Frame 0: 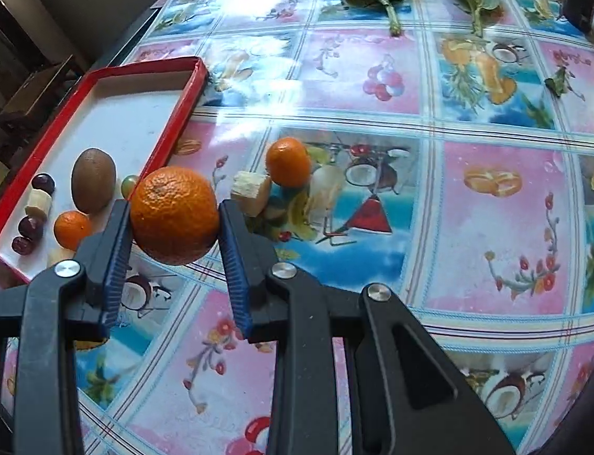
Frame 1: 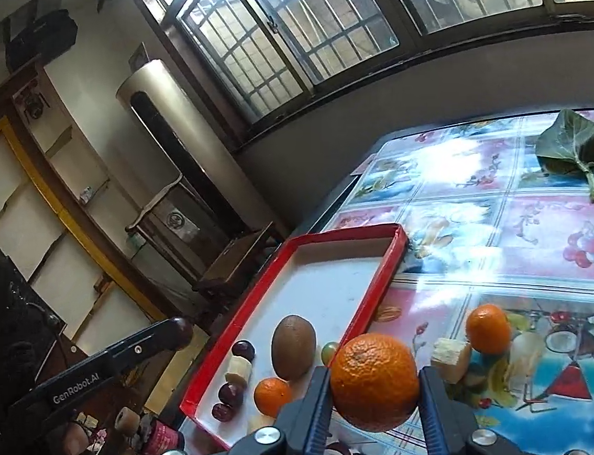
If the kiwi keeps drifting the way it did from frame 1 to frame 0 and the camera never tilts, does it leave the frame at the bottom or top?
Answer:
top
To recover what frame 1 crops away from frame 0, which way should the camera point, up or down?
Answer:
down
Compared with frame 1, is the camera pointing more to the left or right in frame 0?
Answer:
right
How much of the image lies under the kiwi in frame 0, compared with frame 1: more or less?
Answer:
more
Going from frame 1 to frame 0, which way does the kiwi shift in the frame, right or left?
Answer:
left
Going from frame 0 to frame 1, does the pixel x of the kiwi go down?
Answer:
no
